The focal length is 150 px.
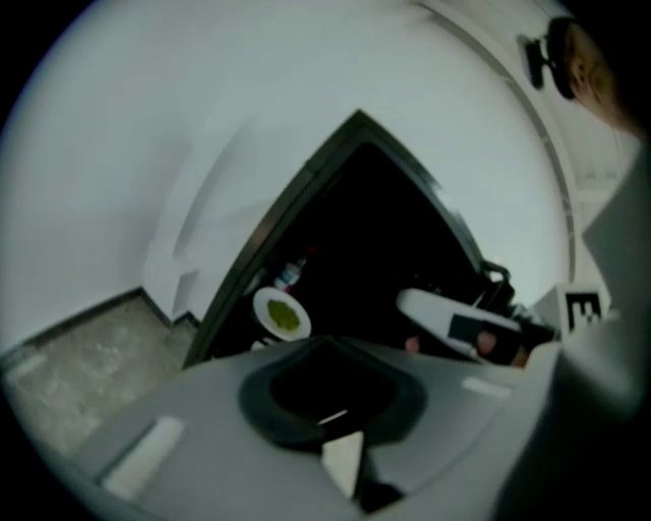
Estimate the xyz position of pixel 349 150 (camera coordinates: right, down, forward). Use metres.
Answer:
(0.026, -0.134, 0.162)

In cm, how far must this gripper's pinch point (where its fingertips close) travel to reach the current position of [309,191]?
15.1

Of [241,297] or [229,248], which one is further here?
[229,248]

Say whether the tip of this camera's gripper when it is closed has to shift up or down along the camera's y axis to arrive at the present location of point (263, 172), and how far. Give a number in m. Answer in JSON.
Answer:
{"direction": "up", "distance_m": 0.375}

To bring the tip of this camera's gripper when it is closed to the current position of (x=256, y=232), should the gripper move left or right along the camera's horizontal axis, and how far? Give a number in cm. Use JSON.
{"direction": "left", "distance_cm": 9.6}

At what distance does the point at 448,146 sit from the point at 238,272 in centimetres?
83.6

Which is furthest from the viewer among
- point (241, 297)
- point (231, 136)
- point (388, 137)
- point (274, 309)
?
point (231, 136)

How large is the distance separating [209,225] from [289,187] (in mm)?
575

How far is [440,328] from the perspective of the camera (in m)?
0.095

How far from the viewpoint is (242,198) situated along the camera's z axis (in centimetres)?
51.2

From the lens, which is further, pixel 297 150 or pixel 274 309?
pixel 297 150

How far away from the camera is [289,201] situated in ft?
0.565

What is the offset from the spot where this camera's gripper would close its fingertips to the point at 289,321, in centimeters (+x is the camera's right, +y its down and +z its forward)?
(-9.4, 8.3, 21.9)

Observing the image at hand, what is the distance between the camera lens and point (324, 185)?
0.569 feet

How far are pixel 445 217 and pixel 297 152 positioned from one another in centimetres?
51.6

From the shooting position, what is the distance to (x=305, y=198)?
17.3 cm

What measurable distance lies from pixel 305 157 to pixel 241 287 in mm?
496

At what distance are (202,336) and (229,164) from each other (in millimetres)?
594

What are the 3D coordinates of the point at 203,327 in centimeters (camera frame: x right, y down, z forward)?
(-21.1, 11.4, 20.9)

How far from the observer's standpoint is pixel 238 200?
20.22 inches

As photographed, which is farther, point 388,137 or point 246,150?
point 246,150

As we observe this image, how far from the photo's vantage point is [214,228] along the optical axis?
1.758ft

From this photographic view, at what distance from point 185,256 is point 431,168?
111.5 centimetres

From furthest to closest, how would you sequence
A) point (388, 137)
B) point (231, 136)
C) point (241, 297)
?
point (231, 136), point (241, 297), point (388, 137)

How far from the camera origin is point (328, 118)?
44.2cm

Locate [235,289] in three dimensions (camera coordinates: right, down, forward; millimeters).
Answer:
(-129, 40, 195)

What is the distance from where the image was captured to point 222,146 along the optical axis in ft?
1.387
